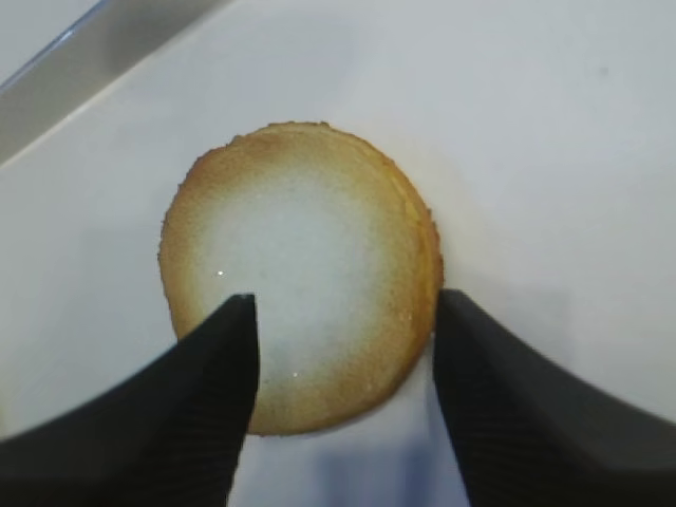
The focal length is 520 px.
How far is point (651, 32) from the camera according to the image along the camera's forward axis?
0.136m

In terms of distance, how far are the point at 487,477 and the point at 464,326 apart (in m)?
0.026

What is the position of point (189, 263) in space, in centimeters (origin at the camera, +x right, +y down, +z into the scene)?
(-5.0, 1.1, 17.4)

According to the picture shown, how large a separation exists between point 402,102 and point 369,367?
81 mm

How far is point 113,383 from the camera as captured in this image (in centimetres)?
20.9

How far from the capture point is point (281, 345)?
15.8cm

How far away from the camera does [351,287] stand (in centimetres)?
14.9

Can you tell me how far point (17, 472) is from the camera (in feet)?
0.171

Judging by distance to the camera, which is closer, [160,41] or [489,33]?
[489,33]

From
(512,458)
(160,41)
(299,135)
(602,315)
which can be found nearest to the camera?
(512,458)

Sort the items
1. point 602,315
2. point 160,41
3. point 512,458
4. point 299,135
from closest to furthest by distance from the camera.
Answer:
point 512,458 → point 602,315 → point 299,135 → point 160,41

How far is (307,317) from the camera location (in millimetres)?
155

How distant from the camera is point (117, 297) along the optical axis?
21.0 centimetres

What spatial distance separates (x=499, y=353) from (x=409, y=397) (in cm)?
7.7

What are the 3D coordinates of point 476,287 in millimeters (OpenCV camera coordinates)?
(40, 17, 152)

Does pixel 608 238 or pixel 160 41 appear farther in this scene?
pixel 160 41

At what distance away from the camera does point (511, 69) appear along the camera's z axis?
15.0 centimetres

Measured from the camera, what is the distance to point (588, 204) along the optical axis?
140 millimetres

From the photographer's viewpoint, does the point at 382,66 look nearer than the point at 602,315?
No

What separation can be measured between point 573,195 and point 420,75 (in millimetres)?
58

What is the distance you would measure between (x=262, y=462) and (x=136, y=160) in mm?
125

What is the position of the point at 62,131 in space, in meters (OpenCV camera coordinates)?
(-0.121, -0.043, 0.228)

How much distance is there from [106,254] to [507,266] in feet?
0.519
